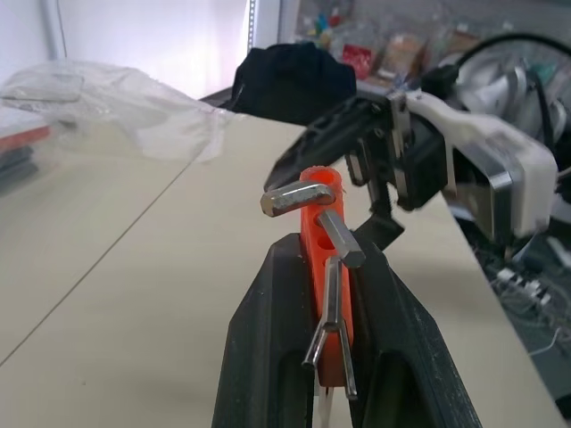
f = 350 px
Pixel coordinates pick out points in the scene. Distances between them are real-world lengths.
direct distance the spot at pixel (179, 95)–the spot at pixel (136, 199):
33.8 cm
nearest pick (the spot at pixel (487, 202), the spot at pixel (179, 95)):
the spot at pixel (487, 202)
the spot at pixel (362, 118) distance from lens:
17.1 cm
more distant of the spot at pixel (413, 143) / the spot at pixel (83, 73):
the spot at pixel (83, 73)
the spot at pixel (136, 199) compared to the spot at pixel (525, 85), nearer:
the spot at pixel (525, 85)
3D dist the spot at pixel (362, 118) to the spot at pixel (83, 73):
56.2 cm
